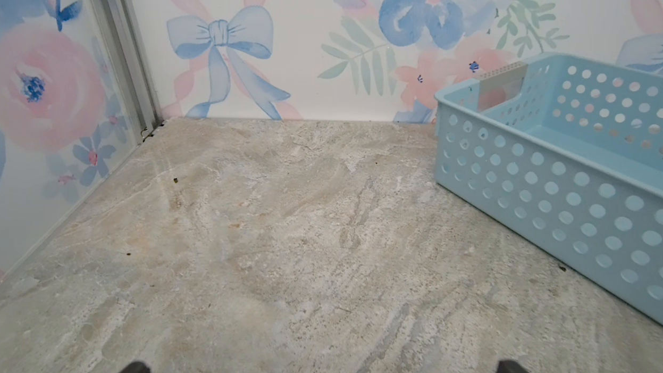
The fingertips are 12 cm off the table.
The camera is 21 cm above the table.
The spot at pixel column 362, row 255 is 0 cm above the table.
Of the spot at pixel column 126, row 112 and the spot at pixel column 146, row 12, the spot at pixel column 126, row 112 is lower.
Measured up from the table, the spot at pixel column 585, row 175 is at 7 cm.
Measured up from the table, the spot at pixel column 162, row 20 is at 12 cm.
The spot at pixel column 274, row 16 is 12 cm above the table.
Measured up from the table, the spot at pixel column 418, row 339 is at 0 cm.
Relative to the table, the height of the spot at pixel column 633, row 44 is 8 cm.
